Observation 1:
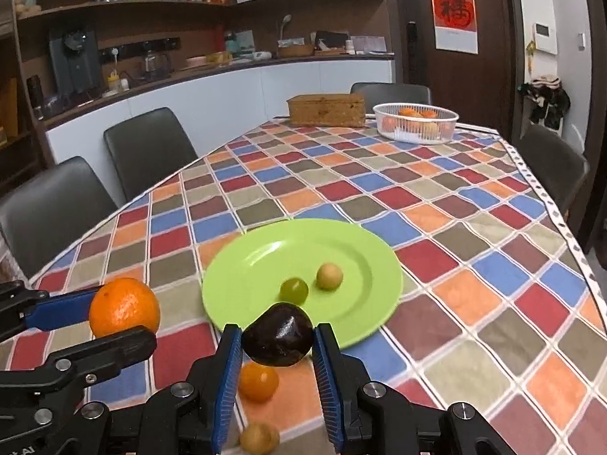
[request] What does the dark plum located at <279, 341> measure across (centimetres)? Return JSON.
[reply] {"estimate_cm": 2.9}
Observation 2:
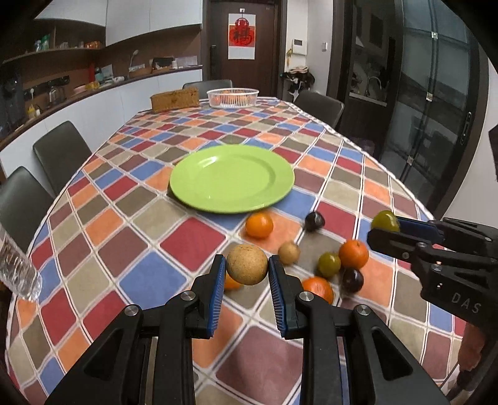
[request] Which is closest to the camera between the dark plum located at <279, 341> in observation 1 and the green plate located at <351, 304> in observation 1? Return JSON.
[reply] {"estimate": "dark plum"}
